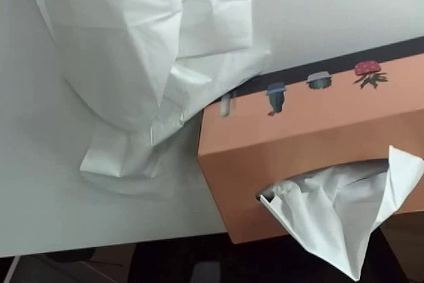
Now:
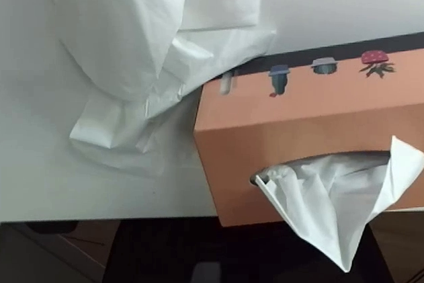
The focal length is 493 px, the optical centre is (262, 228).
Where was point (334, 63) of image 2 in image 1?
[329, 77]
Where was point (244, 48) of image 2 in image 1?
[240, 69]
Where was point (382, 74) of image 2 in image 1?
[375, 84]
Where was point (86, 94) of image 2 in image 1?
[92, 127]
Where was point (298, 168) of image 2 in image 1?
[302, 182]
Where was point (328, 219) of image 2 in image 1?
[334, 230]
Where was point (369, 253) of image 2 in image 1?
[381, 256]
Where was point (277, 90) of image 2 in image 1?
[275, 108]
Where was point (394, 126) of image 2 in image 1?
[391, 134]
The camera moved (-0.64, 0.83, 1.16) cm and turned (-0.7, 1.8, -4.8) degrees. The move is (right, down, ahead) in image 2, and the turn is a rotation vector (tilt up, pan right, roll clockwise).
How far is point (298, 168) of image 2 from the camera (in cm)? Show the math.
In image 1: (302, 182)
Lens distortion: small
Without the rotation = (302, 182) rotated by (0.7, -1.8, 4.8) degrees = (290, 179)
Parallax in y = 179 − 168 = 11 px
Pixels from centre = 179 − 228 = -49 px
Depth = (focal length × move down − pixels from centre × move ahead) / parallax = (493 × 0.83 − (-49) × 1.16) / 11 = (409.19 − (-56.84)) / 11 = 466.03 / 11 = 42.4 cm
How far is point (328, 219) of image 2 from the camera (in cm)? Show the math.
In image 1: (334, 230)
Lens distortion: small
Without the rotation = (334, 230) rotated by (0.7, -1.8, 4.8) degrees = (318, 229)
Parallax in x = 318 − 328 = -10 px
Pixels from centre = 318 − 262 = 56 px
Depth = (focal length × move right − pixels from centre × move ahead) / parallax = (493 × (-0.64) − 56 × 1.16) / (-10) = (-315.52 − 64.96) / (-10) = -380.48 / (-10) = 38.0 cm
